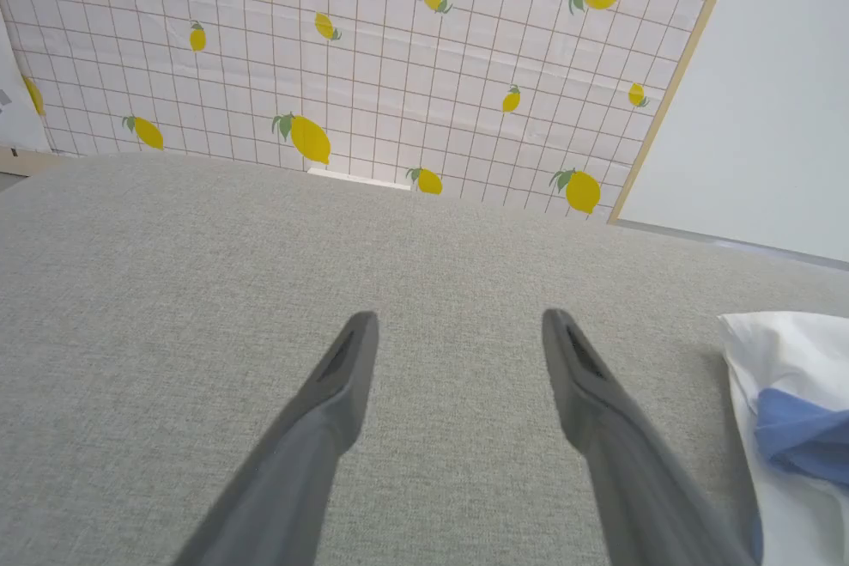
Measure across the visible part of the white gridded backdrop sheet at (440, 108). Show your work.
Physical span ≈ 125.8 cm
Edge pixels: (45, 108), (657, 108)
Span in the image = 657 - 45 = 612 px
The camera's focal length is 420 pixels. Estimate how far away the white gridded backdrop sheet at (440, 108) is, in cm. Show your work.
Depth = focal length * physical span / span in the image = 420 * 125.8 / 612 = 86.3 cm
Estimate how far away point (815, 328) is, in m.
0.242
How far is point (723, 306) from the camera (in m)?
0.334
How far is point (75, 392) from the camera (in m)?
0.192
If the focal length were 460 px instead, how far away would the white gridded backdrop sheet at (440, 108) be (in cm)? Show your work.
Depth = focal length * physical span / span in the image = 460 * 125.8 / 612 = 94.6 cm
